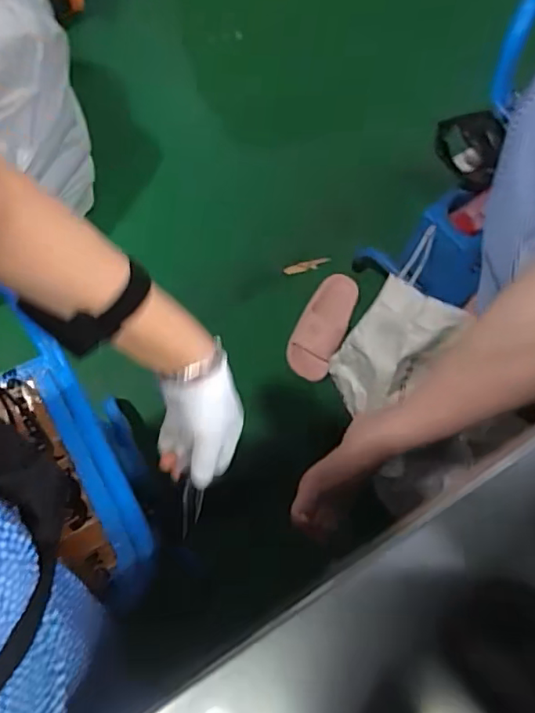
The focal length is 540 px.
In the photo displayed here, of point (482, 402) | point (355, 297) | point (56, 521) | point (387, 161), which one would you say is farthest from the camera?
point (387, 161)

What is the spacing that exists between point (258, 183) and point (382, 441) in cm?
104.2

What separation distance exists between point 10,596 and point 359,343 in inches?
29.14

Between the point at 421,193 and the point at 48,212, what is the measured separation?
1.19 m

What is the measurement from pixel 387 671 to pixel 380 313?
2.116ft

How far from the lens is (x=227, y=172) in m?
1.48

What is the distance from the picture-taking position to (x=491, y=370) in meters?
0.56

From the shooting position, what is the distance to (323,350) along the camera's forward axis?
1.09 metres

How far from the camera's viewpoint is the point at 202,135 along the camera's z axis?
1.45 m

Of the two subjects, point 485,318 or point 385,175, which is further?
point 385,175

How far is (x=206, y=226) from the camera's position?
1520mm

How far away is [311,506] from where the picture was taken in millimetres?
594

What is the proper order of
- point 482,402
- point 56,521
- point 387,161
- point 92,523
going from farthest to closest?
point 387,161
point 482,402
point 92,523
point 56,521

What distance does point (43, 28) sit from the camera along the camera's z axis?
82.4cm

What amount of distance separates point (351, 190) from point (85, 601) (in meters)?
1.23

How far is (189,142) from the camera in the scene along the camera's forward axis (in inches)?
57.47

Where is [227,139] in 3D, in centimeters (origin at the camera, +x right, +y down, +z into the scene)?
(-10.9, -56.2, 146.2)

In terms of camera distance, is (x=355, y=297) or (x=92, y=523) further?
(x=355, y=297)

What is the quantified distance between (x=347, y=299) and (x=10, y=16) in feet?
2.36

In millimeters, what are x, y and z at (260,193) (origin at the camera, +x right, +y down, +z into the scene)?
(-24, -427, 1485)

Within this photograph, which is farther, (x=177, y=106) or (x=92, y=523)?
(x=177, y=106)

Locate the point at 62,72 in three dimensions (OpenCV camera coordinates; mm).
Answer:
(-340, -464, 906)

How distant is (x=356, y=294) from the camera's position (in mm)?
1133
